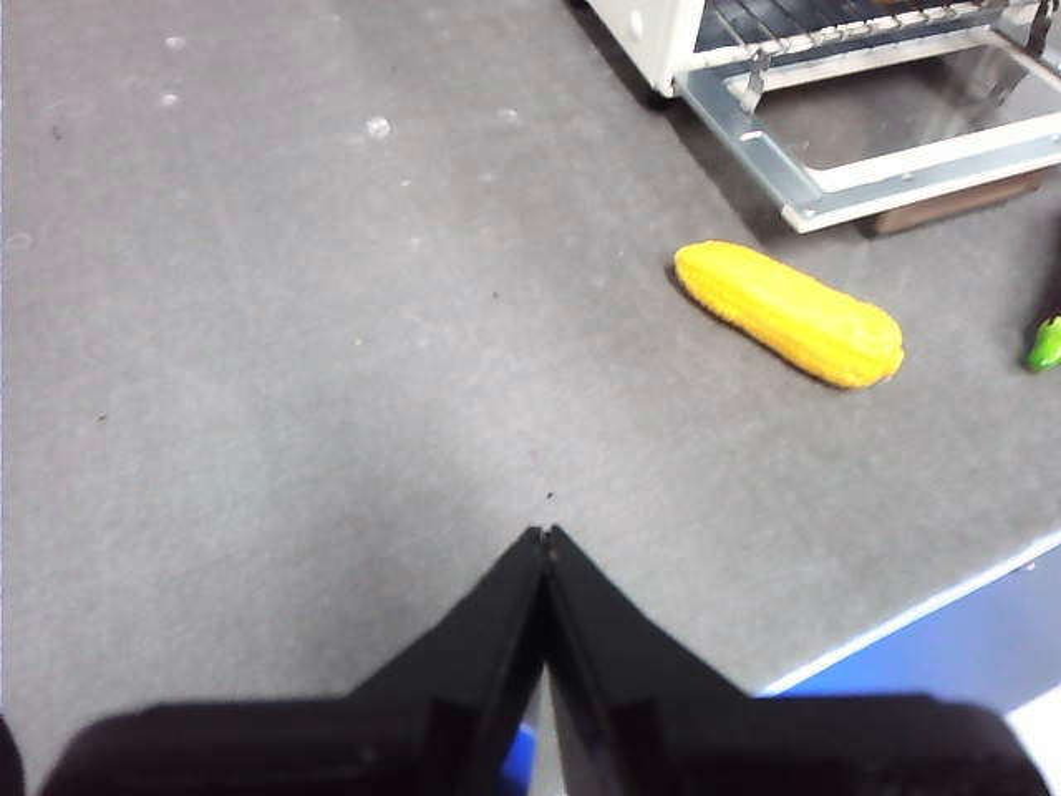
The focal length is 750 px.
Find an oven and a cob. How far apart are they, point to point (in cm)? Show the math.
Oven: at (655, 25), depth ≈ 50.0 cm
Cob: at (791, 309), depth ≈ 40.6 cm
Difference across the image ≈ 20.7 cm
Depth difference = 50.0 − 40.6 = 9.4 cm
Total distance = √(difference across the image² + depth difference²) = √(20.7² + 9.4²) = 22.7 cm
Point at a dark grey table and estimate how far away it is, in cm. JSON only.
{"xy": [300, 332], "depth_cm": 42.5}
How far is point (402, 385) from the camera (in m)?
0.41
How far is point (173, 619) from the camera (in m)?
0.33
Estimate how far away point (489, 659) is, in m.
0.09
